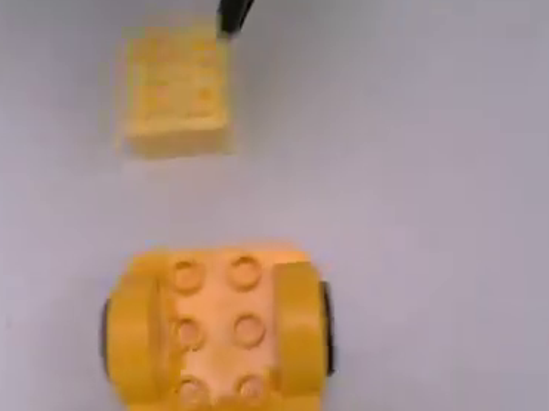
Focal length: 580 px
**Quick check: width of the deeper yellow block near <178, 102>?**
3.1 cm

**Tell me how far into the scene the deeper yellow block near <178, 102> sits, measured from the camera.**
17.5 cm

